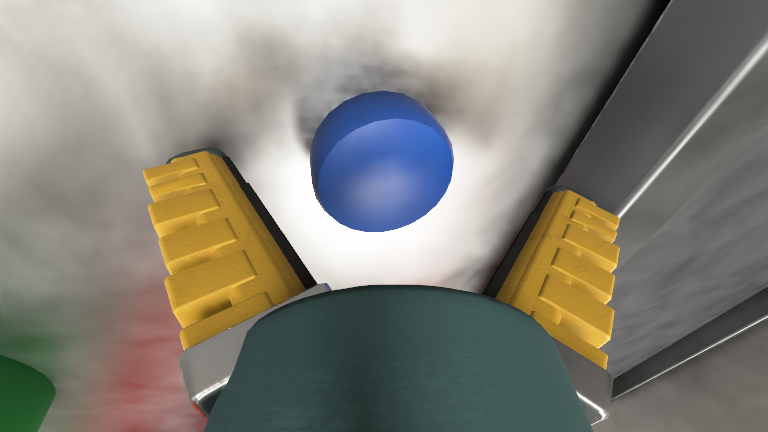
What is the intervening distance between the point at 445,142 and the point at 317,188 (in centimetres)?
5.2

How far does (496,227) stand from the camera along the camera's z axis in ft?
0.633

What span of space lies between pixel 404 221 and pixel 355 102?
5.5 centimetres

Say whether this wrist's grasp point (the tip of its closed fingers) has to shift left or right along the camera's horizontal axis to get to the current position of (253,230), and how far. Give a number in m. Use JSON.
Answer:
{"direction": "left", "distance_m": 0.034}

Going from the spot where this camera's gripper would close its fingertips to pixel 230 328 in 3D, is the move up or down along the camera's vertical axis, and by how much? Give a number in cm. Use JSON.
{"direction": "down", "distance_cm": 2.6}

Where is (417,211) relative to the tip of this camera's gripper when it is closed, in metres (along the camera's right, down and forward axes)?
(0.013, 0.004, 0.016)

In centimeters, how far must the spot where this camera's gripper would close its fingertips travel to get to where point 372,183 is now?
0.9

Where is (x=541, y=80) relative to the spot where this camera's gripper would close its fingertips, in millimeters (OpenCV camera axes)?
(65, -52, 11)

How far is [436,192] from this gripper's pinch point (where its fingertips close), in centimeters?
2.4

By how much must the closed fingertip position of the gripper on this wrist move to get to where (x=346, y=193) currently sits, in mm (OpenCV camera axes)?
(-17, -2, -1)

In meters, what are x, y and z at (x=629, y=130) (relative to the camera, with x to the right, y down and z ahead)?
(0.102, -0.035, 0.125)

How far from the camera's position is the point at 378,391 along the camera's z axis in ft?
0.116

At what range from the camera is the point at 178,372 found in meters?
0.225

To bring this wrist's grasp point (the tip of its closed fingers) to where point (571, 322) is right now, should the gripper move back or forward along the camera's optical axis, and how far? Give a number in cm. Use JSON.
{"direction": "back", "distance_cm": 5.0}

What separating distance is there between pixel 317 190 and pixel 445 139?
0.174ft

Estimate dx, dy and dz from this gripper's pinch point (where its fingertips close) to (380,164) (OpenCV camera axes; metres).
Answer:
(-0.003, -0.013, -0.006)

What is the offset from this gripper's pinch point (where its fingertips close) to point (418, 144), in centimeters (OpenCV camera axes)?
(1.1, -2.0, -0.7)

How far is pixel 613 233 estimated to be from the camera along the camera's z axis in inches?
3.66

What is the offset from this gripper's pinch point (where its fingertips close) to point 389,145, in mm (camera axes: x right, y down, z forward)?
(0, -19, -11)

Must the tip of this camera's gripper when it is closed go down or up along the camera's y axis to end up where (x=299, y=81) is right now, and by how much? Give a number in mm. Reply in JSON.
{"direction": "up", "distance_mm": 42}
